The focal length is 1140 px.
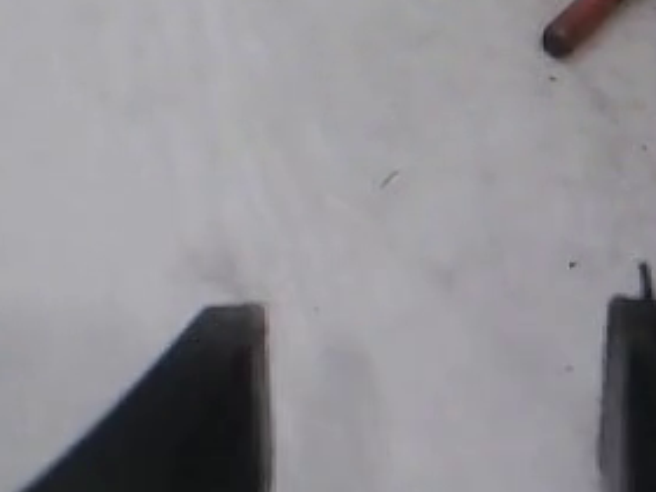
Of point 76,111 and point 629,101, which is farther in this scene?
point 629,101

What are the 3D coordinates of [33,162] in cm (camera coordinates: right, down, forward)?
(-5.9, -1.7, 23.6)

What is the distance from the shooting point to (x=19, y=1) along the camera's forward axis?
0.255 metres

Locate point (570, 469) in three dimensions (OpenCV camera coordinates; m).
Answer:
(0.049, 0.045, 0.238)

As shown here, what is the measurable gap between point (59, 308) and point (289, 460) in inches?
2.01

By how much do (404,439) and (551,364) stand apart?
40 mm

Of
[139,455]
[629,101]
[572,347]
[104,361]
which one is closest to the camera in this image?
[139,455]

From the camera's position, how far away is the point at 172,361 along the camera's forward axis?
106 millimetres

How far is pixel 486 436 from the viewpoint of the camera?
0.774ft

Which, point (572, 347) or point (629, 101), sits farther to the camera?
point (629, 101)

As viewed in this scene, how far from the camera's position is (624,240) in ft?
0.901

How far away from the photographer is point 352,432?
0.228 metres

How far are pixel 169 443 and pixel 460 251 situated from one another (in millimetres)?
170

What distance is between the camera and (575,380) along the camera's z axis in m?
0.249

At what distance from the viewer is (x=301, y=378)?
23.0 centimetres

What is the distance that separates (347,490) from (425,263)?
2.13 inches

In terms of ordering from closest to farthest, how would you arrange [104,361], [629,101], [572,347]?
1. [104,361]
2. [572,347]
3. [629,101]

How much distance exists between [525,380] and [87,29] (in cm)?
12.3

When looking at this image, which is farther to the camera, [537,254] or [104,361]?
[537,254]

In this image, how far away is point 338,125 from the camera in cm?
26.5

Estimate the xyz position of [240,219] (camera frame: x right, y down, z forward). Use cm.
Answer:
(-1.8, -0.6, 24.3)

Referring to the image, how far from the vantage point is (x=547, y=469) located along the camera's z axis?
0.237 meters
